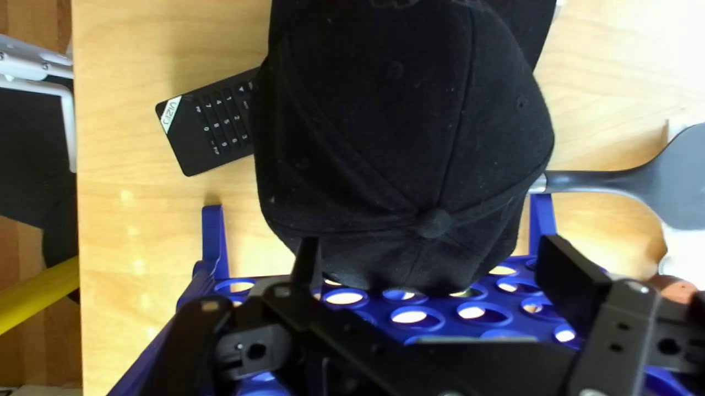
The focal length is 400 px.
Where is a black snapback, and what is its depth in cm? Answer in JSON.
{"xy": [407, 121], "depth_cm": 18.1}
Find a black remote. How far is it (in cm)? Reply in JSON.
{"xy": [212, 129], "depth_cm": 28.5}
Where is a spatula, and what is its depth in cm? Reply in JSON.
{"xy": [678, 173], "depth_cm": 29.7}
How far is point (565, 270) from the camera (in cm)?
13.9
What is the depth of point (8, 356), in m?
1.120
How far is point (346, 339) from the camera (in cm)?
8.7
